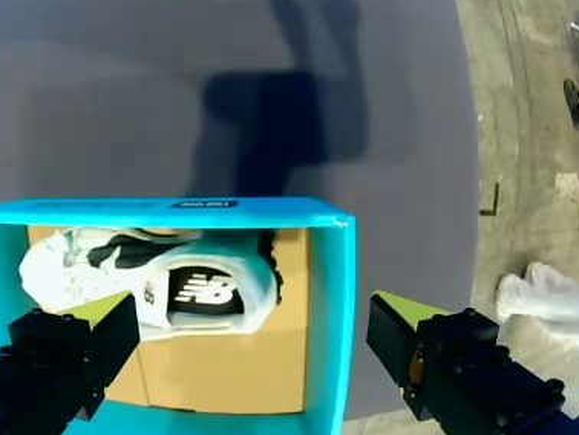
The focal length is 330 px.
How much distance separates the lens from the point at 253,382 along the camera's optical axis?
0.38 metres

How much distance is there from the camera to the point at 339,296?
242mm

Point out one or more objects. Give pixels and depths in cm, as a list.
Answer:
- shoebox [331, 319]: 26.7 cm

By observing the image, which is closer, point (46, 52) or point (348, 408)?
point (46, 52)

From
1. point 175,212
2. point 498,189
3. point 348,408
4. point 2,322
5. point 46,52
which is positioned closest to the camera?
point 175,212

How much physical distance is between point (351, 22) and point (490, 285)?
1.47m

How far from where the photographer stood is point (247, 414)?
1.258 feet

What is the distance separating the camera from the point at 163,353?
35.8 centimetres

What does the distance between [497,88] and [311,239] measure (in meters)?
1.41

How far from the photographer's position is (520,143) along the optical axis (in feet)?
4.12

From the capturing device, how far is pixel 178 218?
0.21 meters

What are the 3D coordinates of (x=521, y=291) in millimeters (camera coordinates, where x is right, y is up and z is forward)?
(1184, -418, 1314)

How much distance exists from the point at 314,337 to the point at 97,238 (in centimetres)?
25.0

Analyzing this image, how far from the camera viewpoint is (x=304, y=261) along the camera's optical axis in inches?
14.31

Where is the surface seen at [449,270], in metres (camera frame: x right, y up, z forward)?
(0.215, -0.076, 0.396)

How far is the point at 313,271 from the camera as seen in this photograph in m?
0.35

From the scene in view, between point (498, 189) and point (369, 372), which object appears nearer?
point (369, 372)

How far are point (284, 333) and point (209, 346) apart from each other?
92 mm
